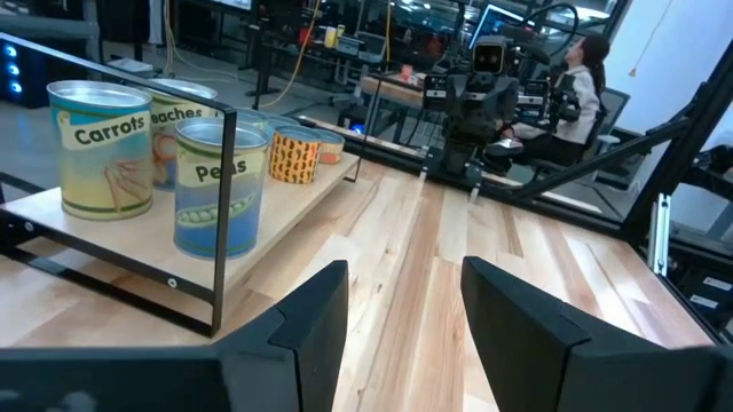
Check whether the shelf board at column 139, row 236 lies right of the TCP.
No.

Check whether the can at column 100, row 110 lies right of the TCP.
No.

Approach-axis distance from fingertips to the shelf board, please. [meters]
0.182 meters.

What's the forward offset of the can at column 100, row 110 from the fingertips along the tool axis, in meters?
0.185 meters.

